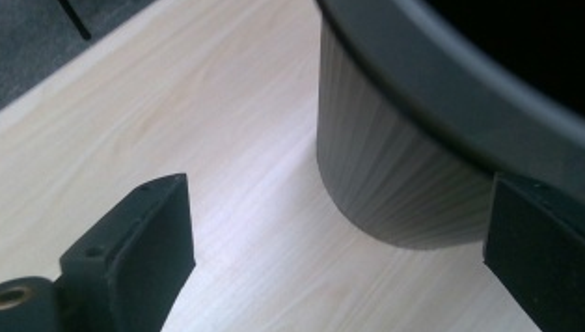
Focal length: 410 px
The surface at [92, 28] or the surface at [131, 112]: which one is nearer the camera? Use a full sentence. Out of the surface at [92, 28] and the surface at [131, 112], closest to the camera is the surface at [131, 112].
How much further from the lens than the surface at [338, 213] is the surface at [13, 53]? Use a full sentence. With the surface at [338, 213] set to zero depth, the surface at [13, 53] sits at 81.2 centimetres.
I want to know how far the surface at [103, 276] is from the camera. Use a full sentence. The photo places the surface at [103, 276] at a depth of 6.5 centimetres.
Estimate the true distance between the surface at [453, 273] and the surface at [92, 28]. Use a full sentence. Taking depth into account, the surface at [453, 273] and the surface at [92, 28] are 125.0 centimetres apart.
How far is the surface at [338, 213] to the surface at [131, 112]? Use a full sentence. As the crow flies, the surface at [338, 213] to the surface at [131, 112] is 22.9 centimetres.
